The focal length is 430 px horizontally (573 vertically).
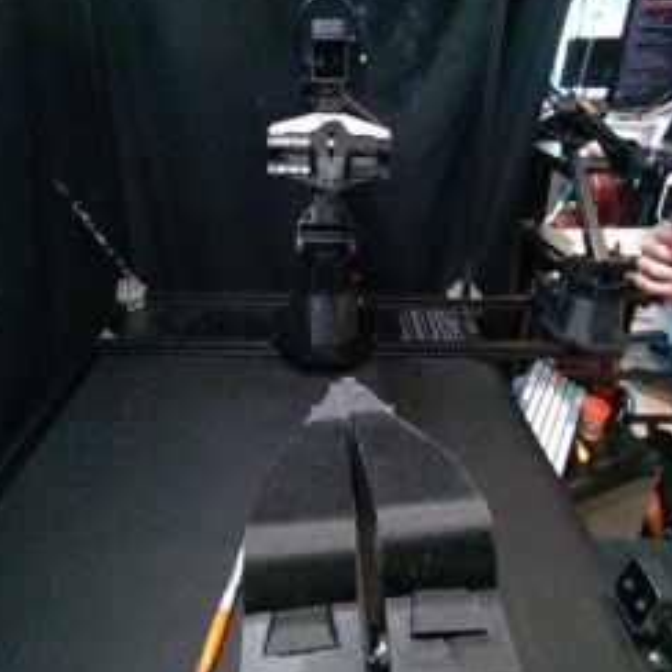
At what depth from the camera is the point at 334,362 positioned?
0.74 m

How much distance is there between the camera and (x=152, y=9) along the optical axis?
86.5 centimetres

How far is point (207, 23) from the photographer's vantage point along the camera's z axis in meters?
0.87

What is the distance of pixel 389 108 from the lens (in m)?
0.92
